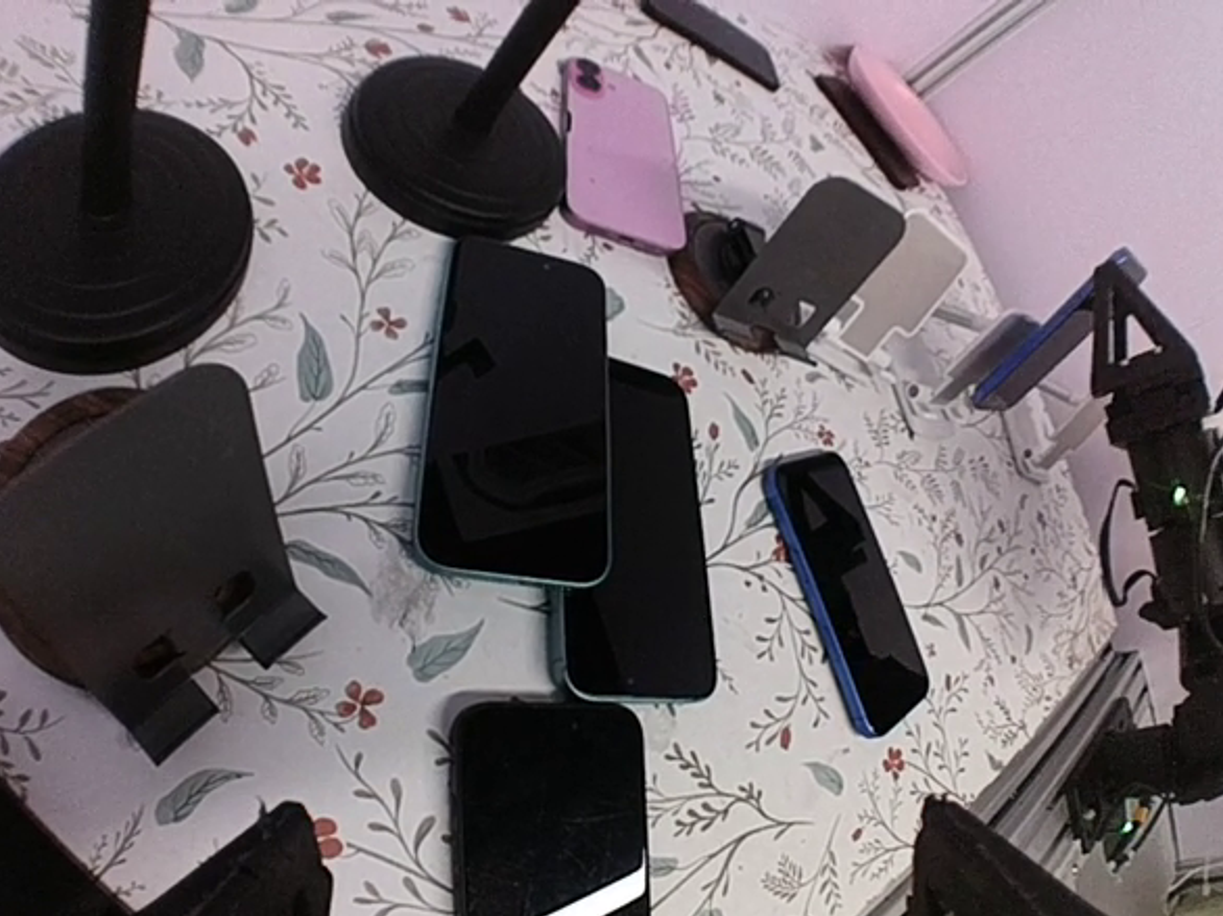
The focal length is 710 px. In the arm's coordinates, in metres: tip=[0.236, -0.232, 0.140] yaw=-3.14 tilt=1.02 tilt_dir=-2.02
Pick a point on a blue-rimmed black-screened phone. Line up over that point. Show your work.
Blue-rimmed black-screened phone: at (814, 499)
Where the gripper would land: (366, 809)
Gap right in the image ~ 0.209 m
Gap up in the image ~ 0.152 m
Image right, in the arm's axes = (cos(yaw), sin(yaw)) = (cos(-3.14), sin(-3.14)) = (-1.000, -0.002)
Image up, in the arm's axes = (-sin(yaw), cos(yaw)) = (0.002, -1.000)
Move = gap right * image right + gap up * image up = 0.209 * (-1.000, -0.002) + 0.152 * (0.002, -1.000) = (-0.209, -0.152) m
New position = tip + move = (0.236, -0.232) + (-0.209, -0.152) = (0.027, -0.384) m
Length of the move = sqrt((-0.209)**2 + (-0.152)**2) = 0.258 m
Already lined up (within 0.02 m)? 0.258 >= 0.02, so no
